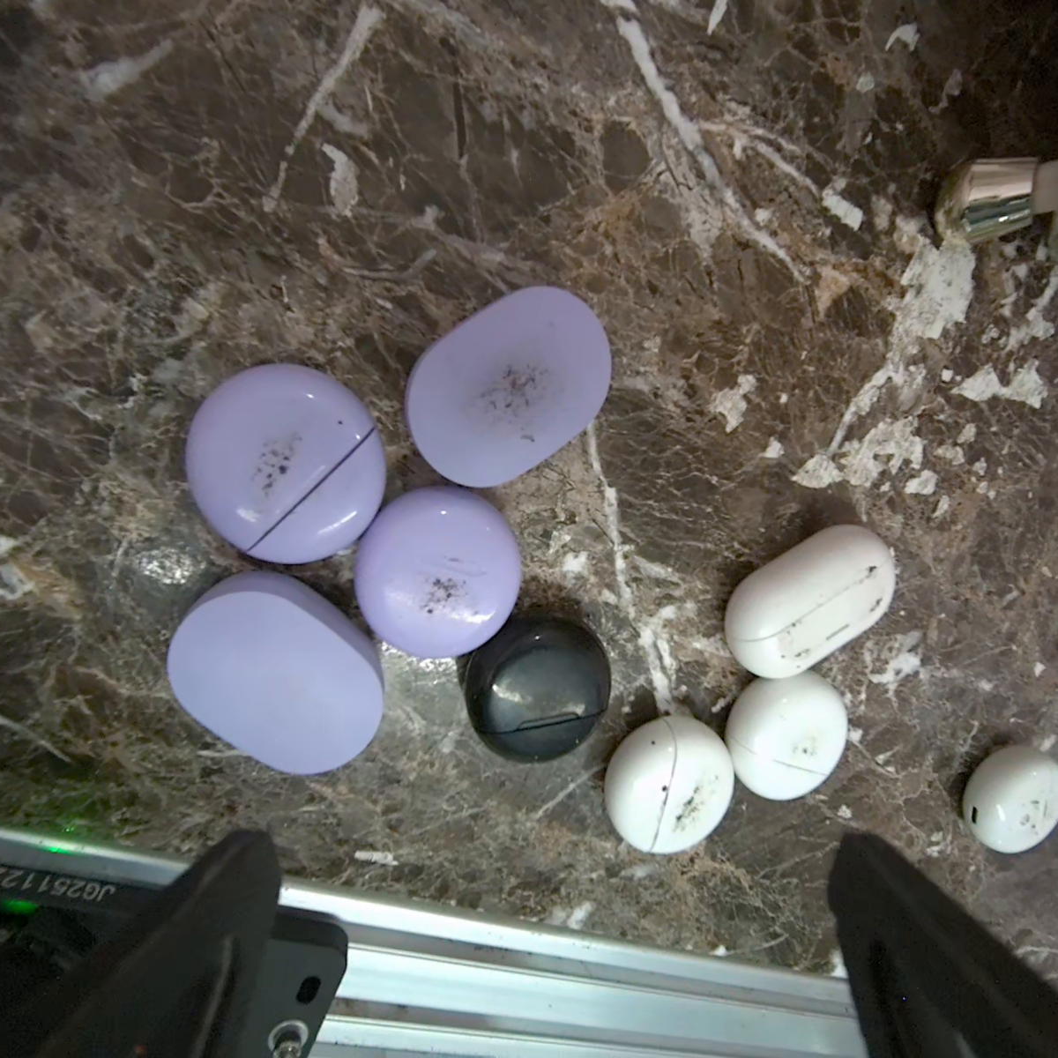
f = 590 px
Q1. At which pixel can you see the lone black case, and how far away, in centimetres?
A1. (536, 688), 18.7 centimetres

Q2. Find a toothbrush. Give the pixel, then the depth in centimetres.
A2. I can't find the toothbrush in this picture.

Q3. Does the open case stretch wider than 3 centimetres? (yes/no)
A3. I'd need a view that shows the open case, and this one doesn't.

